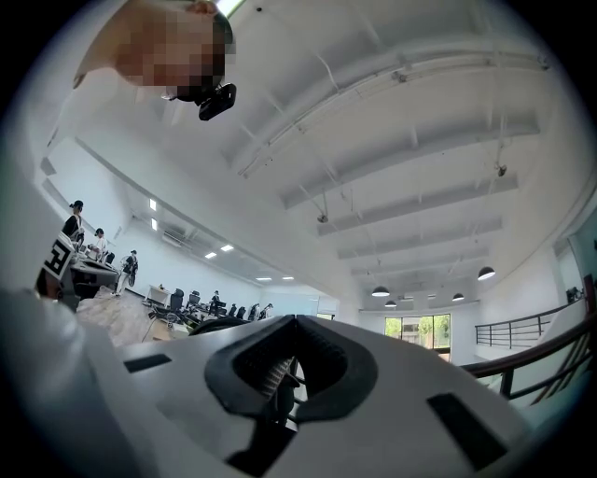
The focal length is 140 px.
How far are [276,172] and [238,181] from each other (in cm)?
74.1

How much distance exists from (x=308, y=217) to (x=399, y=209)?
2201 mm

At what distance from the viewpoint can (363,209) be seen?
3057 mm

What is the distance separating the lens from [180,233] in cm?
467.2

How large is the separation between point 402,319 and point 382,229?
13.535ft

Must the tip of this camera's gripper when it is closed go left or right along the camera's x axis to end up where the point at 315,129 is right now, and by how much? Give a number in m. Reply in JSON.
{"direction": "right", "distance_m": 0.258}

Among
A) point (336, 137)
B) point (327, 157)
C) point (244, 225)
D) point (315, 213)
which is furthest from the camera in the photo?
point (315, 213)

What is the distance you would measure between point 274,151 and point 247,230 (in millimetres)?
1416

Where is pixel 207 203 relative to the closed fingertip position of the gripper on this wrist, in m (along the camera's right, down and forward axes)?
(-1.418, -0.686, 1.857)

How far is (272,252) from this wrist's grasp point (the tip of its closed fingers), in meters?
2.867

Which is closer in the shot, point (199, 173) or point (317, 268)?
point (199, 173)

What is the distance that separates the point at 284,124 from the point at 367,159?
142.0 cm

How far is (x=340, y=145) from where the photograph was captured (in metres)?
1.878

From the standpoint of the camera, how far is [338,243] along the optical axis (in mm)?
4430

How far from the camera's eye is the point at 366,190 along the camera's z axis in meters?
2.576

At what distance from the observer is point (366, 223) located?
10.454ft

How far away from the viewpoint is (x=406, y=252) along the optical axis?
12.481 feet

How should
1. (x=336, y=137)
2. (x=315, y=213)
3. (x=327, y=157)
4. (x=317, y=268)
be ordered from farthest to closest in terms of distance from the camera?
(x=317, y=268) > (x=315, y=213) > (x=327, y=157) > (x=336, y=137)

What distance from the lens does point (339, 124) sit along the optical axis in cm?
160.3

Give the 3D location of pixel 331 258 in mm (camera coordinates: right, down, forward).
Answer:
(1130, 505, 4656)

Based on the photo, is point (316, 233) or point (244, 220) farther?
point (316, 233)

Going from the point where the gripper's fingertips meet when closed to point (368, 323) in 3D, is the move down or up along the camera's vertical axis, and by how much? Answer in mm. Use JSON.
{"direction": "down", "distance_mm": 3347}

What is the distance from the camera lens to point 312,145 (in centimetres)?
192.6

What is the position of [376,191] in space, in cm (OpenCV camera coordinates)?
(157.8, -103.4, 254.1)

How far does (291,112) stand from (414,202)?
2.928 metres

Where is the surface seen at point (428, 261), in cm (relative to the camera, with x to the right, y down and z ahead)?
(444.0, 63.5, 377.1)

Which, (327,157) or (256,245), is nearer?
(327,157)
